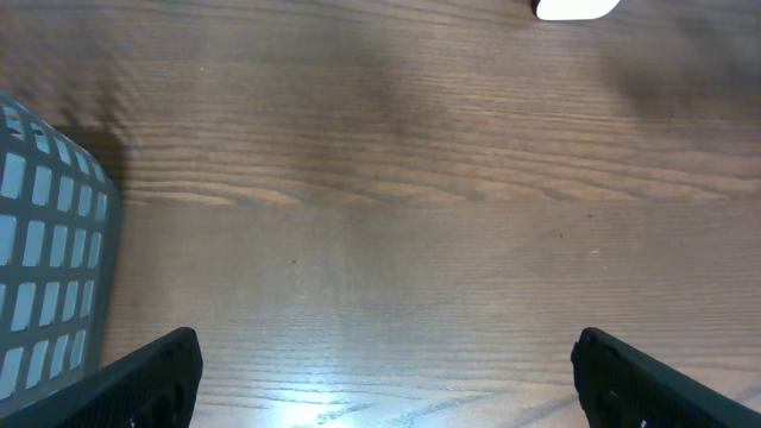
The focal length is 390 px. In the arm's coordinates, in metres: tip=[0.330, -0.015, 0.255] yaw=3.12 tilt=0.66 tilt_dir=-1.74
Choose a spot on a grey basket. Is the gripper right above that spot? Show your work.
Grey basket: at (60, 195)
Where the gripper would land: (350, 307)
Error right in the image ≈ -0.194 m
Error up in the image ≈ 0.074 m
Image right, in the arm's axes = (cos(yaw), sin(yaw)) = (cos(3.12), sin(3.12)) = (-1.000, 0.022)
Image up, in the arm's axes = (-sin(yaw), cos(yaw)) = (-0.022, -1.000)
Move = error right × image right + error up × image up = -0.194 × (-1.000, 0.022) + 0.074 × (-0.022, -1.000) = (0.192, -0.078) m
New position = tip + move = (0.330, -0.015) + (0.192, -0.078) = (0.522, -0.093) m
Distance to move = √(0.192² + (-0.078)²) = 0.207 m
Lined up (within 0.02 m)? 0.207 ≥ 0.02, so no
